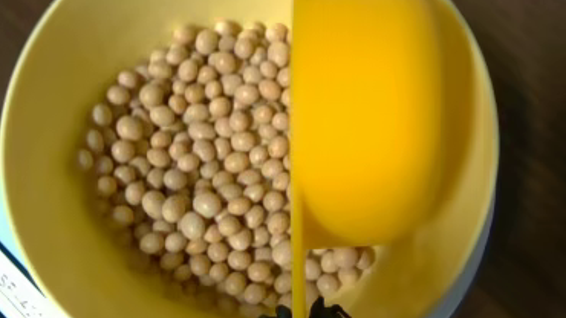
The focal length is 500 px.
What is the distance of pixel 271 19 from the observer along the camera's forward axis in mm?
154

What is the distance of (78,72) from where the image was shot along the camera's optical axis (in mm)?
137

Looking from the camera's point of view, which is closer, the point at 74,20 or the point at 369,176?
the point at 369,176

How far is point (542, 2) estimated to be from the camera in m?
0.21

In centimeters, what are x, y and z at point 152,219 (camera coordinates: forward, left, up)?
(14.5, 3.8, -1.8)

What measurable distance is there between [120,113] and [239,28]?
0.04 meters

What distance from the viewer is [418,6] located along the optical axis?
101 millimetres

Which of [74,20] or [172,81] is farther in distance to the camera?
[172,81]

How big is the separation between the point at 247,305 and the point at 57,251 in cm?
5.3

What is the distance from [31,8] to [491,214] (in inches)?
8.46

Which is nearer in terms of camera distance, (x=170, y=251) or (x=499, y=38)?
(x=170, y=251)

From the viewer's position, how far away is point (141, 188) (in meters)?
0.15

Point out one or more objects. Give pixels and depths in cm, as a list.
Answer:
- bowl (65, 46): 13.1 cm
- yellow scoop (369, 107): 9.3 cm

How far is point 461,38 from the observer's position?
0.396 feet

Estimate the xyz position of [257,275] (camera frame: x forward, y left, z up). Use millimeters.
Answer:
(143, 7, -34)

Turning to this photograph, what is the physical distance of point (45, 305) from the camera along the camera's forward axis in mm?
173

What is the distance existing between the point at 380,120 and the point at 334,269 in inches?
2.70

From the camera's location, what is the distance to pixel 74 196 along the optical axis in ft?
0.45
